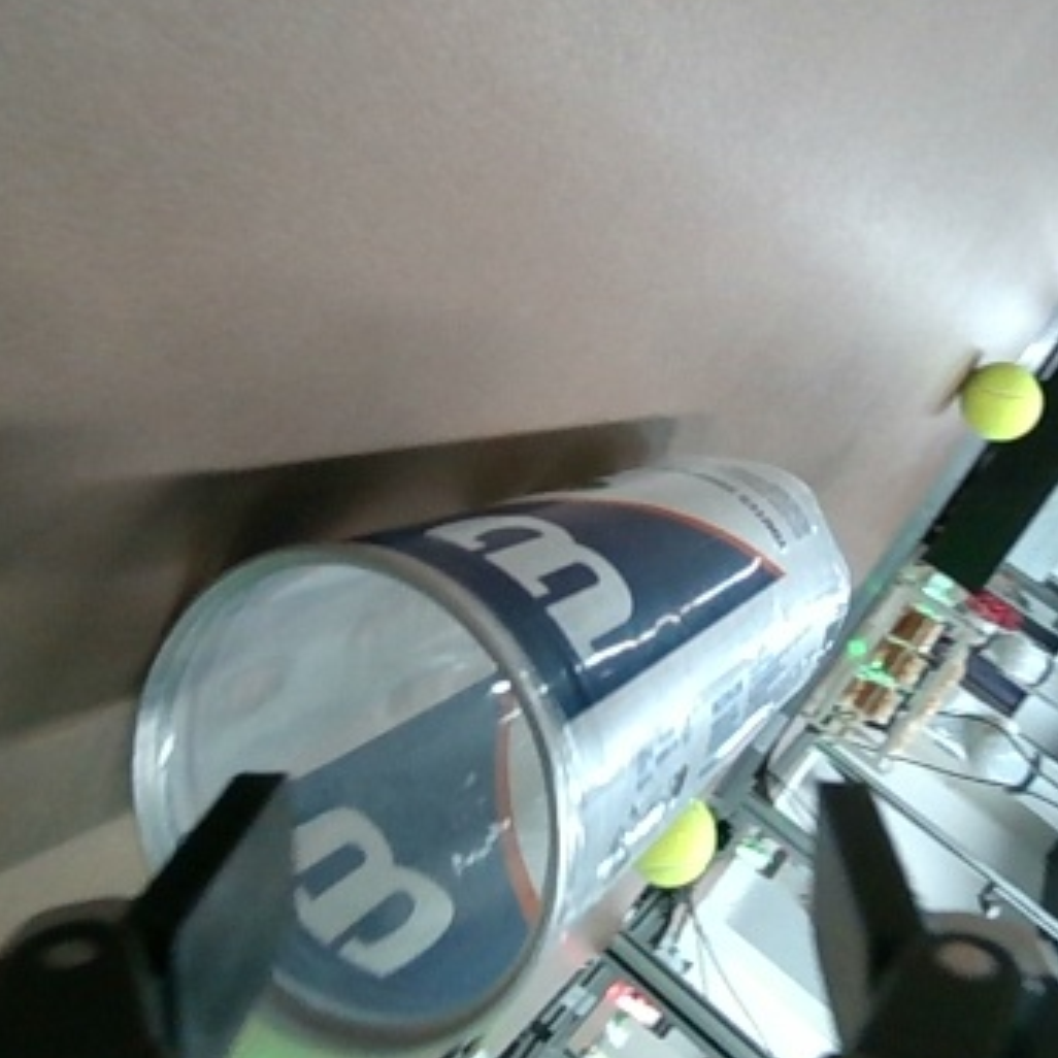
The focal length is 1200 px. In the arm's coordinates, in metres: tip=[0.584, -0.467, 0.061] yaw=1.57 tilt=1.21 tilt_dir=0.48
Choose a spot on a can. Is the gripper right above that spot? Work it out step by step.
Can: at (428, 737)
Going straight down, the gripper lands at: (235, 598)
Gap right in the image ≈ 0.006 m
Gap up in the image ≈ -0.043 m
Image right, in the arm's axes = (cos(yaw), sin(yaw)) = (cos(1.57), sin(1.57)) = (0.001, 1.000)
Image up, in the arm's axes = (-sin(yaw), cos(yaw)) = (-1.000, 0.001)
Move = gap right × image right + gap up × image up = 0.006 × (0.001, 1.000) + (-0.043) × (-1.000, 0.001) = (0.043, 0.006) m
Goal = tip + move = (0.584, -0.467) + (0.043, 0.006) = (0.627, -0.461) m
Length of the move = √(0.043² + 0.006²) = 0.043 m
Lined up (within 0.02 m)? 0.043 ≥ 0.02, so no
